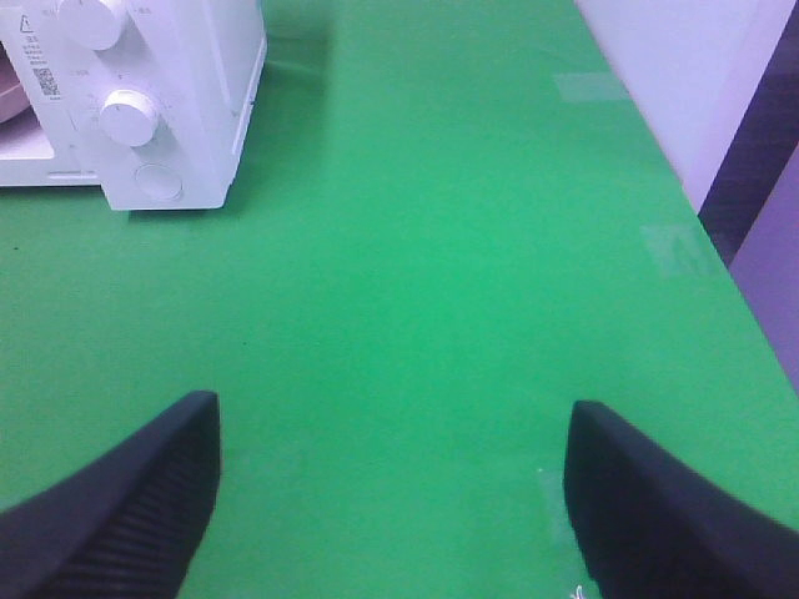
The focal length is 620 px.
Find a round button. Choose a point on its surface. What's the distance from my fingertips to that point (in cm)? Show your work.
Where the fingertips would meet: pixel (426, 487), depth ≈ 11.6 cm
Round button: pixel (129, 115), depth ≈ 43.1 cm
Ahead = object depth − fingertip depth = 43.1 − 11.6 = 31.5 cm
Right of the fingertips ≈ -19.0 cm
Down from the fingertips ≈ -14.9 cm
Straight-line distance = √(ahead² + right² + down²) = √(31.5² + (-19.0)² + (-14.9)²) = 39.7 cm
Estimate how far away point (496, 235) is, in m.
0.522
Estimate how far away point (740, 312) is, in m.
0.466
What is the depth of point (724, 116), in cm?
53.4
